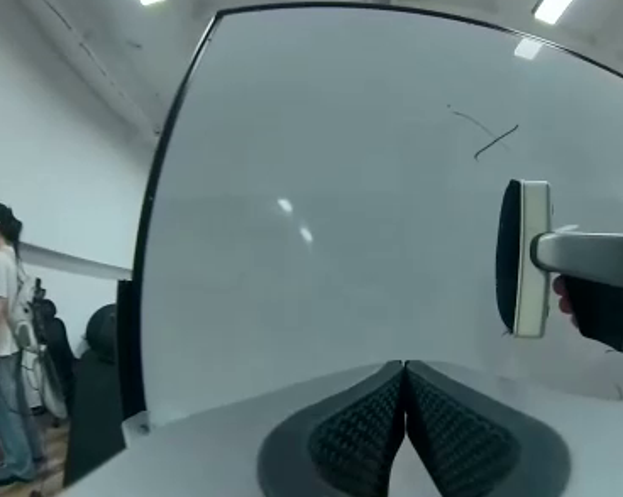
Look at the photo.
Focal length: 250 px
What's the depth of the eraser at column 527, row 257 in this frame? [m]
0.12 m, roughly.
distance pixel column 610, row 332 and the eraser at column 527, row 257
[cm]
~11 cm
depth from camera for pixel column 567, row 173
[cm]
It's 29 cm away.
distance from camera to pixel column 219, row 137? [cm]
Estimated at 38 cm.
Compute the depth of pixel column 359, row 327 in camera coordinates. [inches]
Maybe 12 in.
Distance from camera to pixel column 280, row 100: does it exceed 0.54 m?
no
